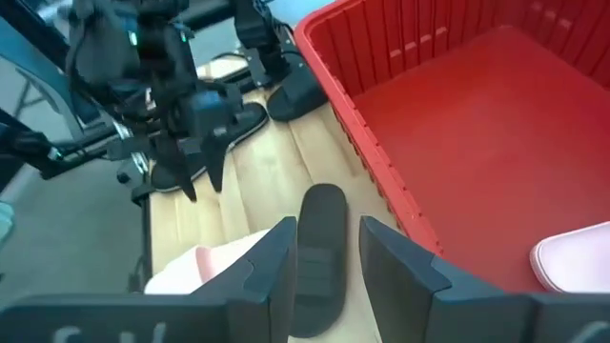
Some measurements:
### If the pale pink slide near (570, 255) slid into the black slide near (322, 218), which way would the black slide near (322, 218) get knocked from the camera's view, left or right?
left

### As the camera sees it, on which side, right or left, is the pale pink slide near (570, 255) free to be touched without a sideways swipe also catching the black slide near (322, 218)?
right

